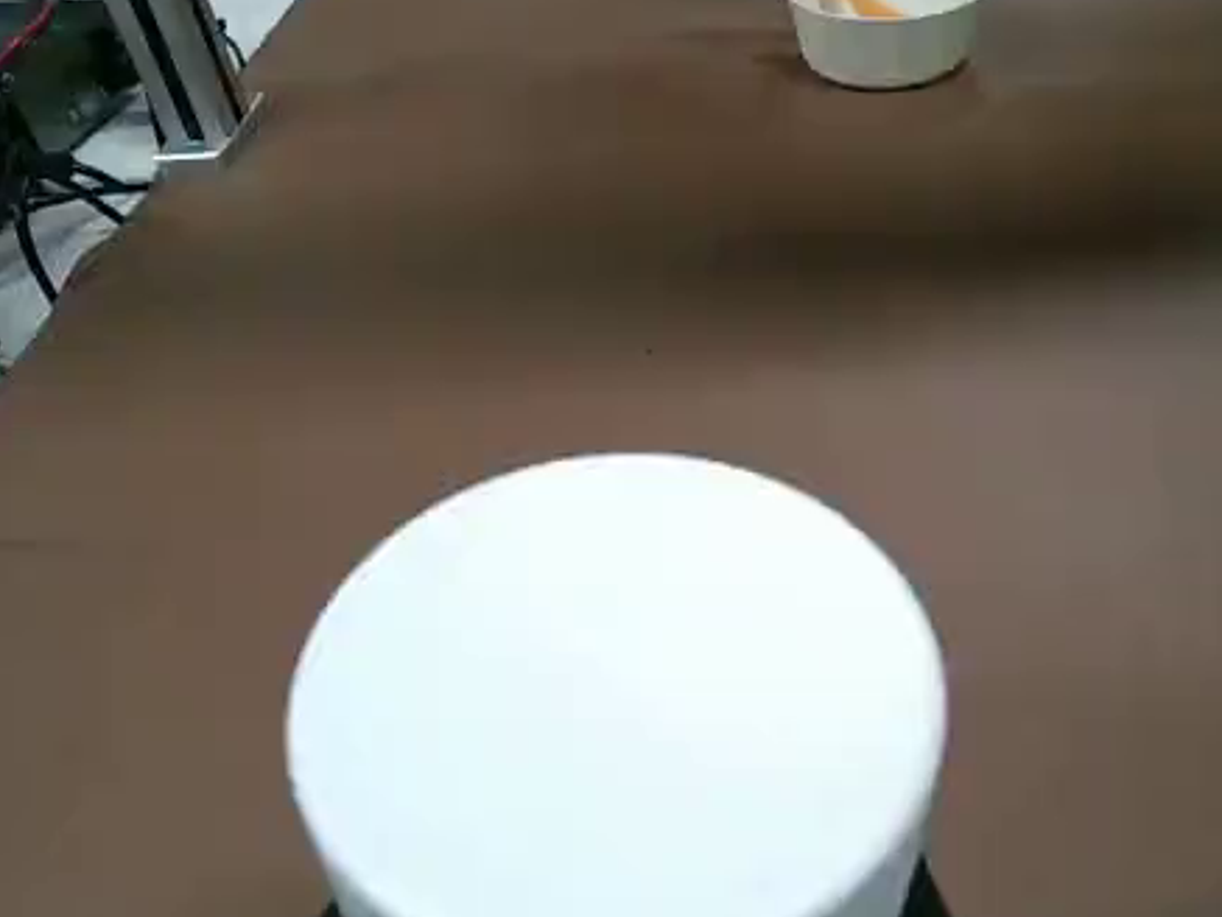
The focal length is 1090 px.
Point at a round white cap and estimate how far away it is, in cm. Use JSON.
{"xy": [616, 711], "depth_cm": 9.2}
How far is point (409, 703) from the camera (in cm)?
9.3
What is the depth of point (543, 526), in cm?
10.8
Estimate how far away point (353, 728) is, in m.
0.091
